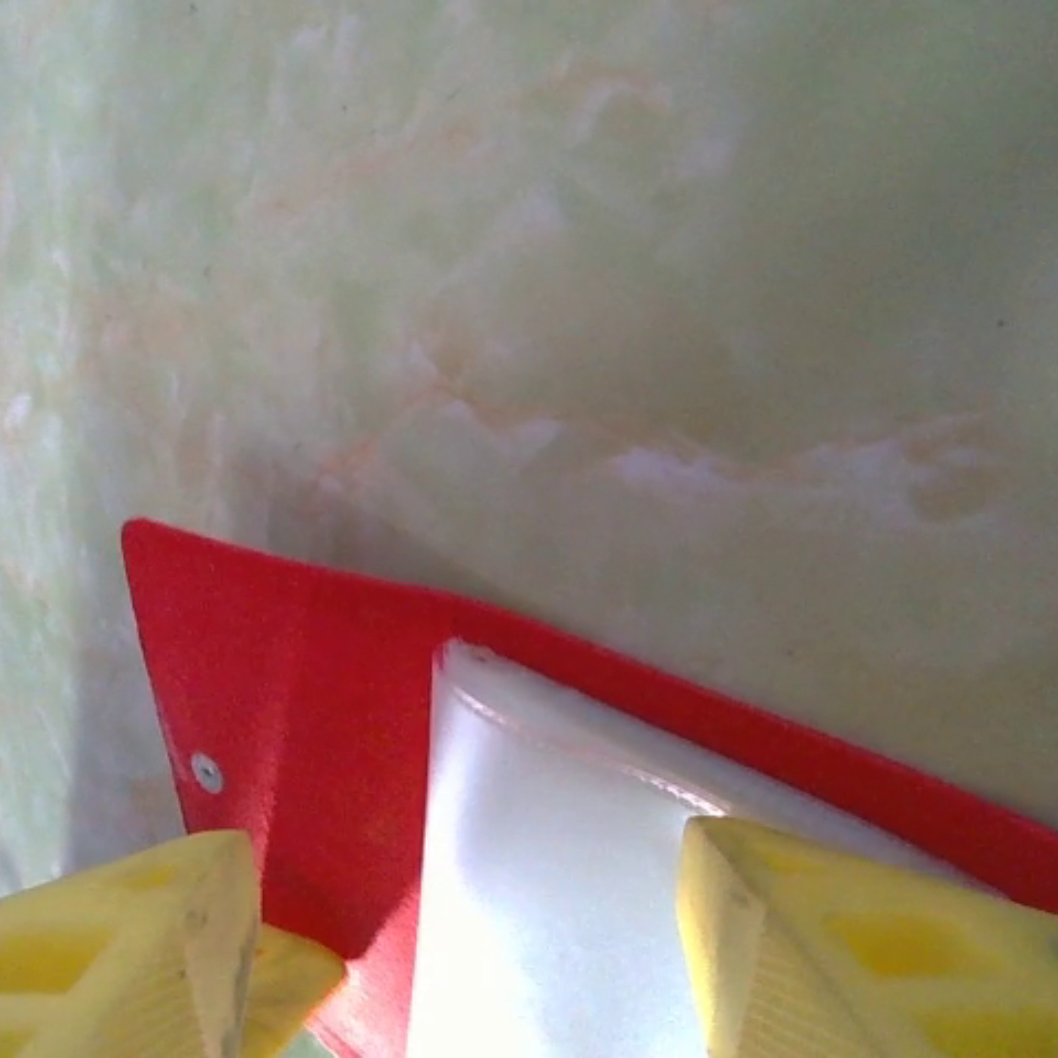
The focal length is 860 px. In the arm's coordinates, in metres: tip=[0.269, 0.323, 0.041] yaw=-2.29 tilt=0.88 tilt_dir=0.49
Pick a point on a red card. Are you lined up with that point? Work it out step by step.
Red card: at (287, 666)
Spot straight below the gripper: (588, 806)
Gap right in the picture ≈ -0.067 m
Gap up in the picture ≈ 0.004 m
Picture right, in the arm's axes = (cos(yaw), sin(yaw)) = (cos(-2.29), sin(-2.29)) = (-0.659, -0.752)
Picture up, in the arm's axes = (-sin(yaw), cos(yaw)) = (0.752, -0.659)
Move = gap right · picture right + gap up · picture up = -0.067 · (-0.659, -0.752) + 0.004 · (0.752, -0.659) = (0.047, 0.048) m
Target = tip + move = (0.269, 0.323) + (0.047, 0.048) = (0.316, 0.371) m
Distance to move = √(0.047² + 0.048²) = 0.067 m
Lined up (within 0.02 m)? 0.067 ≥ 0.02, so no
